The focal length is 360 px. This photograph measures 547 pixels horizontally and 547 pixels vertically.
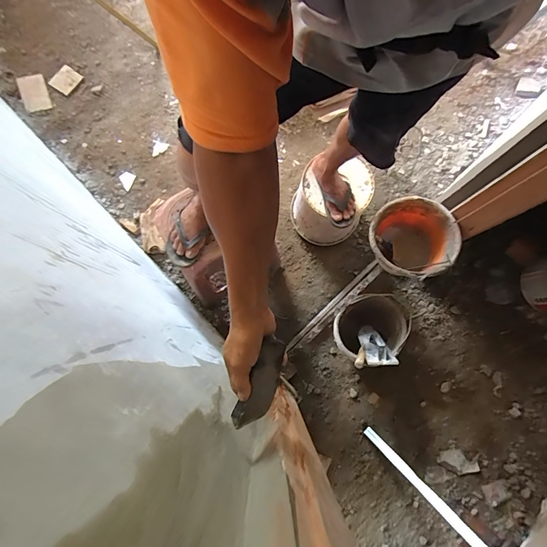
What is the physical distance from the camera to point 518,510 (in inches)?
56.07

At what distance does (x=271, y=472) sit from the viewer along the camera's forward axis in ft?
1.532

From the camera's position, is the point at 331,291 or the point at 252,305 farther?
the point at 331,291

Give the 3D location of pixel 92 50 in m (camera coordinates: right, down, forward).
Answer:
(-0.908, -1.117, 1.781)

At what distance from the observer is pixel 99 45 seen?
1.786 m

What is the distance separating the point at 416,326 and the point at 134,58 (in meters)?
1.891

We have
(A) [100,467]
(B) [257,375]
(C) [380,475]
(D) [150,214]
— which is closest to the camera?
(A) [100,467]

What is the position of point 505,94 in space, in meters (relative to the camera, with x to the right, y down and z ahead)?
(1.142, -0.880, 1.751)

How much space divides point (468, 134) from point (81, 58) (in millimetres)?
1936

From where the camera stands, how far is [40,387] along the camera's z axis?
26.9 centimetres

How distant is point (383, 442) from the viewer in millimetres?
1452

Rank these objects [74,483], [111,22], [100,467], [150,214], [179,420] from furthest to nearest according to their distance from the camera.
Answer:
1. [111,22]
2. [150,214]
3. [179,420]
4. [100,467]
5. [74,483]

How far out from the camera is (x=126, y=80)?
5.842 ft

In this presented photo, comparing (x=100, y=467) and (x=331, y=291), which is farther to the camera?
(x=331, y=291)

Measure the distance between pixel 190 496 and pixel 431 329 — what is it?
4.845 feet

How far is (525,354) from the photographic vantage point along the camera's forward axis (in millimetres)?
1534

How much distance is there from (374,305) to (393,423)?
494 mm

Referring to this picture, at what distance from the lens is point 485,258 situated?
159.8 cm

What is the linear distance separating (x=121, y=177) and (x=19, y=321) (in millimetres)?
1532

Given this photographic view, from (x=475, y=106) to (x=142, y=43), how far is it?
5.555ft

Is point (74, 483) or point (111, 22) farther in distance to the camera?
point (111, 22)

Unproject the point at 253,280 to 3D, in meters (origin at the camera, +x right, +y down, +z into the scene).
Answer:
(-0.026, 0.010, 0.467)

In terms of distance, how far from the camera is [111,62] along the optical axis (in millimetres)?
1778
